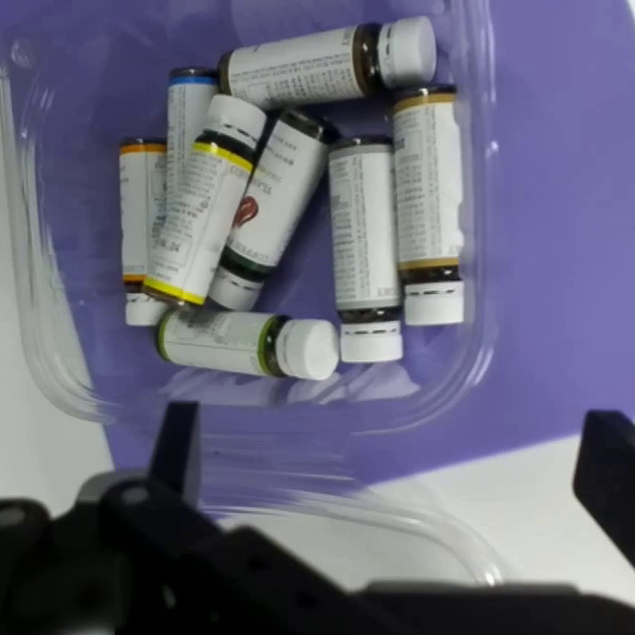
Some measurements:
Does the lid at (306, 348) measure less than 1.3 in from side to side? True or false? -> True.
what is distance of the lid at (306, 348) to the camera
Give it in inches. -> Around 9.8 in.
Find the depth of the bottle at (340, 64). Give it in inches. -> Around 9.6 in.
